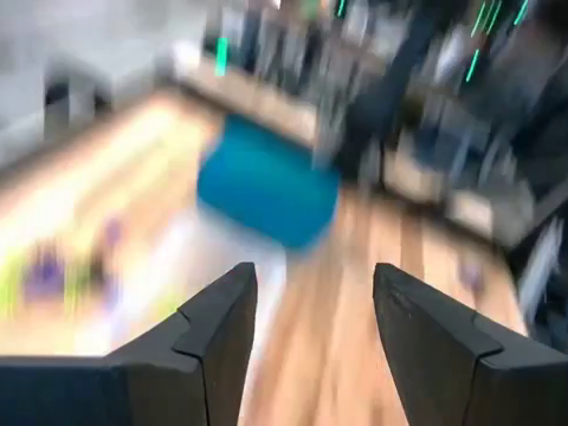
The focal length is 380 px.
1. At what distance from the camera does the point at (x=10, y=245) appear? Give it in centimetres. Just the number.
36
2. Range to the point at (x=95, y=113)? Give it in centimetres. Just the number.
55
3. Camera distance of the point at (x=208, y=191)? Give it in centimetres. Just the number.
49
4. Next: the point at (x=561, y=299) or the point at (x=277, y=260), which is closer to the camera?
point at (x=277, y=260)
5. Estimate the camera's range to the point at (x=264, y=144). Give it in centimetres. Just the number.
56
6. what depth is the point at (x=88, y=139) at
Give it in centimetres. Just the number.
51
